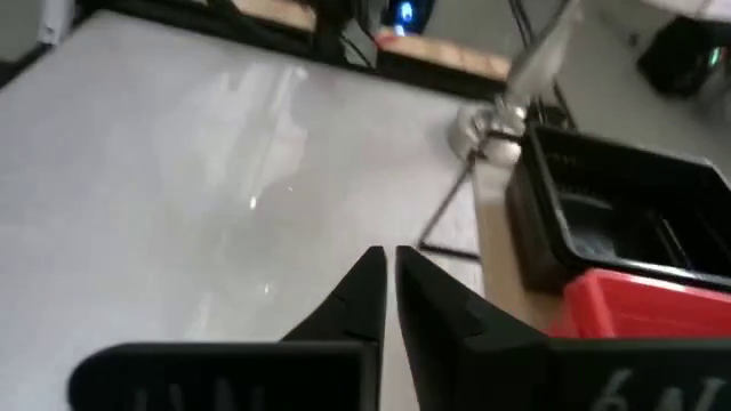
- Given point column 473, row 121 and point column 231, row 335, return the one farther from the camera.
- Point column 473, row 121
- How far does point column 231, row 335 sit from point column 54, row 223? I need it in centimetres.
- Around 21.1cm
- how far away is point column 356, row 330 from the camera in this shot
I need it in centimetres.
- Around 6.1cm
